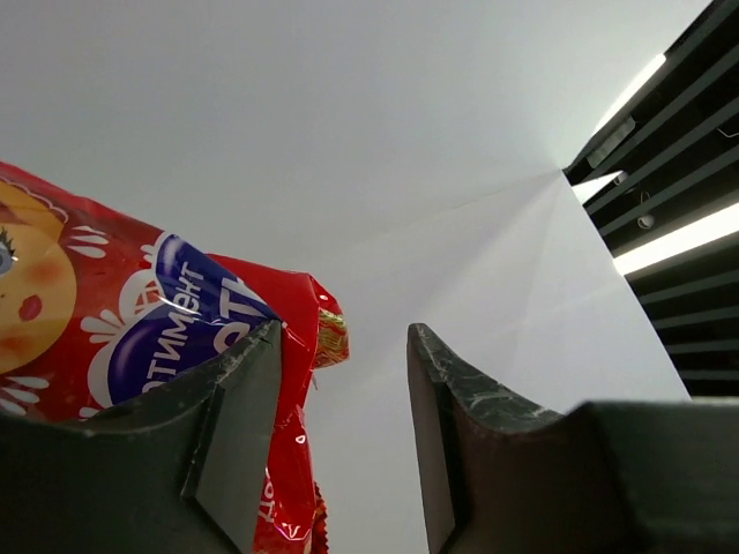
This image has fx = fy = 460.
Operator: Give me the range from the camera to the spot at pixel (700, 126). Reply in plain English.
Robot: 1.93 metres.
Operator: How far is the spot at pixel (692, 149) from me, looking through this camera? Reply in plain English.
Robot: Around 2.02 metres.
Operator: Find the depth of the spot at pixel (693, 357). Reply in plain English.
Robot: 2.55 metres.
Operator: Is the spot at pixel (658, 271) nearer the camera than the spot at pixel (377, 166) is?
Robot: No
